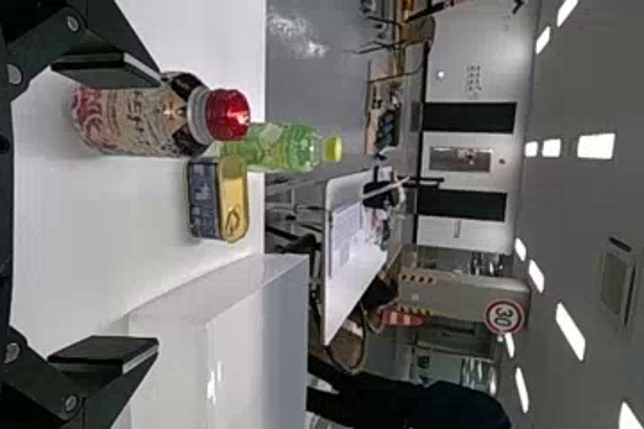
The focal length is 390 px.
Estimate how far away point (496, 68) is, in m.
6.91
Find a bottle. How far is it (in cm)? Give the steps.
Location: (165, 120)
Edge pixels: (72, 115), (249, 115)
Size in the image = 249 - 72 = 177 px
Real size ≈ 13.2 cm
Depth = focal length × real size / size in the image = 390 × 13.2 / 177 = 29.1 cm
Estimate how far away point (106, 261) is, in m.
0.34
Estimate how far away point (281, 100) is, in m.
2.75
